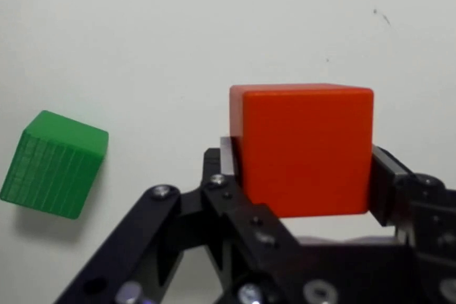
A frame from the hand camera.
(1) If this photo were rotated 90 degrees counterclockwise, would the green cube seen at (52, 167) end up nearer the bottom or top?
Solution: bottom
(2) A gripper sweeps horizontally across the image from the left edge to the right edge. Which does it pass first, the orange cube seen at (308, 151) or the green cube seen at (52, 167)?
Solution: the green cube
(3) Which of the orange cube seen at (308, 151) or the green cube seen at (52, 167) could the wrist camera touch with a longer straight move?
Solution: the green cube
